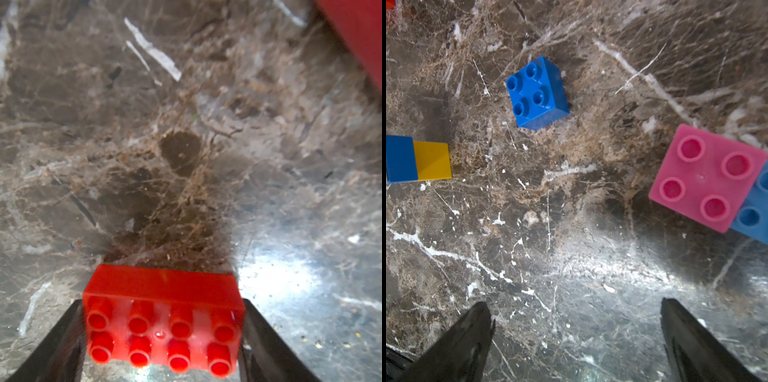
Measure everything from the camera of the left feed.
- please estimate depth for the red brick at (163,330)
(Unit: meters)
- 0.084 m
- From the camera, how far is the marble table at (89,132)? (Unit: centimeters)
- 8.1 cm
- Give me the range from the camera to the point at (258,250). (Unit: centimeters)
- 9.9 cm
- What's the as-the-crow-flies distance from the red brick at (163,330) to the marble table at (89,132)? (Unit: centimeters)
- 7.9 cm
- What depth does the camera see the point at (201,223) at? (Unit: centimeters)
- 9.4 cm
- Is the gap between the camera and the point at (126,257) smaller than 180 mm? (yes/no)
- yes
